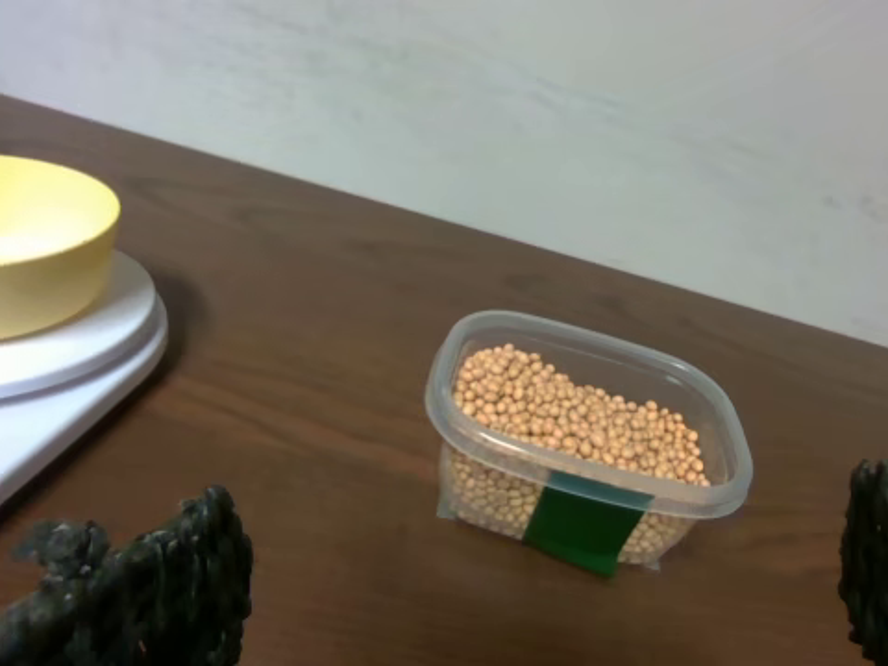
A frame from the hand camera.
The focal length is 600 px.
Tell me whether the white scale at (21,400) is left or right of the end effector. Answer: Left
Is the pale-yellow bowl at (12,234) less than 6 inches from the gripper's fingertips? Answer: No
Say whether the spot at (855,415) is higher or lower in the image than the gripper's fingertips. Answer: Higher
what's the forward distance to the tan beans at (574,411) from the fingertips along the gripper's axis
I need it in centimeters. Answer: 19.7 centimeters
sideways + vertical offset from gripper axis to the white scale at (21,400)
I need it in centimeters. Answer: Left by 22.5 centimeters, then down by 6.6 centimeters
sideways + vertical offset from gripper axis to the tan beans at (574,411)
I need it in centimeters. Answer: Right by 2.2 centimeters, then down by 9.8 centimeters
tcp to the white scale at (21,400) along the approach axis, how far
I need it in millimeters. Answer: 152 millimeters
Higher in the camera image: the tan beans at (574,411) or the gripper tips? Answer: The tan beans at (574,411)
